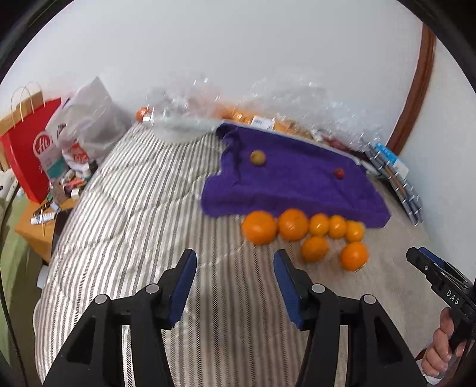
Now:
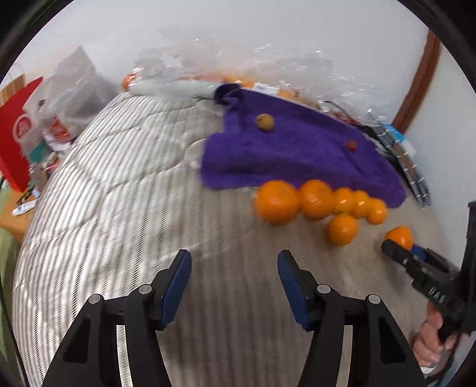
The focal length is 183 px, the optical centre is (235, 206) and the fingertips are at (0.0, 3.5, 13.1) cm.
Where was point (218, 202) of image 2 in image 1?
[215, 226]
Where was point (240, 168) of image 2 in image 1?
[231, 201]
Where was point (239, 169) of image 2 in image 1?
[232, 201]
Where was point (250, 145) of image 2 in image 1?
[240, 183]
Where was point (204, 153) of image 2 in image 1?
[204, 190]
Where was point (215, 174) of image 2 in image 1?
[213, 205]
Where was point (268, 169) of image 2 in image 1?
[256, 201]
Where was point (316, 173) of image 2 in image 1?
[299, 201]
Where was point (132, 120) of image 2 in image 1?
[148, 154]
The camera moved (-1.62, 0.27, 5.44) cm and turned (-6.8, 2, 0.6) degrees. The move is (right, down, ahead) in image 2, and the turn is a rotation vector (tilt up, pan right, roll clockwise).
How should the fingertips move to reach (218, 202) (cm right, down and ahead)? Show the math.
Match in image 1: (215, 226)
Lens distortion: small
Corrected for the turn = (215, 226) rotated by (6.8, -2, -0.6) degrees = (209, 204)
Disparity in x = 209 − 218 = -9 px, too small to triangulate
Depth by eye ≈ 16.5 cm
Right of the camera = (x − centre x) × depth / focal length = (218 − 235) × 16.5 / 183 = -1.5 cm
Down from the camera = (y − centre y) × depth / focal length = (202 − 206) × 16.5 / 183 = -0.4 cm
Offset = (right, down, depth) − fingertips = (-1.5, -0.4, 16.5) − (0.0, 3.5, 13.1) = (-1.5, -3.9, 3.4) cm
Would closing now pinch that exact spot? no
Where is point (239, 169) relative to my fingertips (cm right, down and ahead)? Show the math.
Match in image 1: (232, 201)
Lens distortion: small
Corrected for the turn = (232, 201) rotated by (6.8, -2, -0.6) degrees = (225, 179)
Disparity in x = 225 − 239 = -14 px
Pixels from centre = 225 − 235 = -10 px
Depth = (focal length × move right − pixels from centre × move ahead) / disparity = (183 × (-1.62) − (-10) × 5.44) / (-14) = (-296.46 − (-54.4)) / (-14) = -242.06 / (-14) = 17.3 cm
Right of the camera = (x − centre x) × depth / focal length = (239 − 235) × 17.3 / 183 = 0.4 cm
Down from the camera = (y − centre y) × depth / focal length = (169 − 206) × 17.3 / 183 = -3.5 cm
Offset = (right, down, depth) − fingertips = (0.4, -3.5, 17.3) − (0.0, 3.5, 13.1) = (0.4, -7.0, 4.2) cm
Would closing now pinch that exact spot? no
